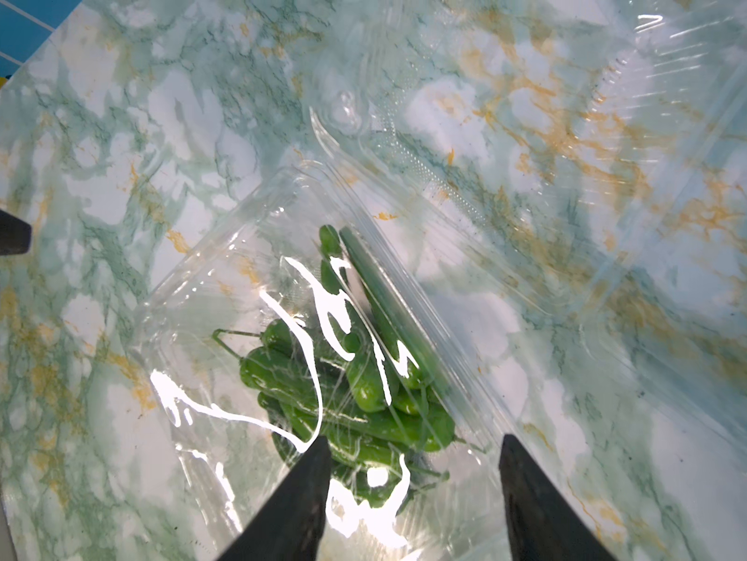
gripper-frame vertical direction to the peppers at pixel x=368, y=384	down
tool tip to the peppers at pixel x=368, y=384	0.055 m
